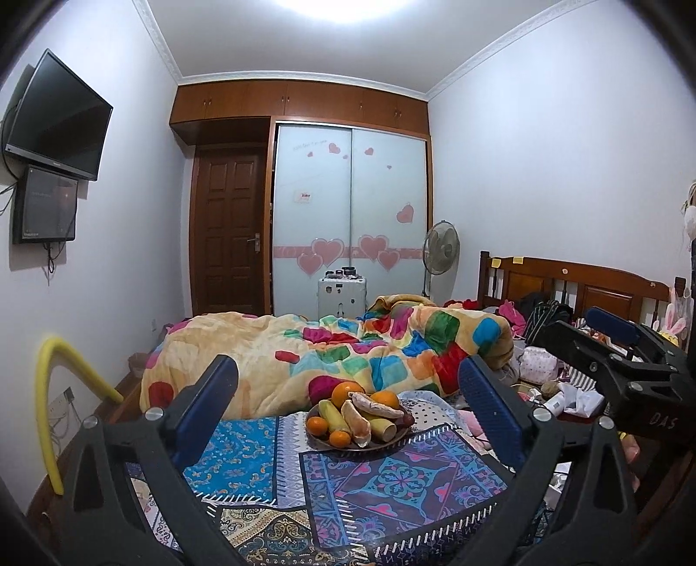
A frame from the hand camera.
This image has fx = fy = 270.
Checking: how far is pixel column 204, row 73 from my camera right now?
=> 1.7 m
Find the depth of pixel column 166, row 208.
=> 2.0 m
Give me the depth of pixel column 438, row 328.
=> 0.9 m
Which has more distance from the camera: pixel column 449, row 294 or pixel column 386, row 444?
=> pixel column 449, row 294
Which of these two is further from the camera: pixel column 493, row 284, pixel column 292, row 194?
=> pixel column 292, row 194
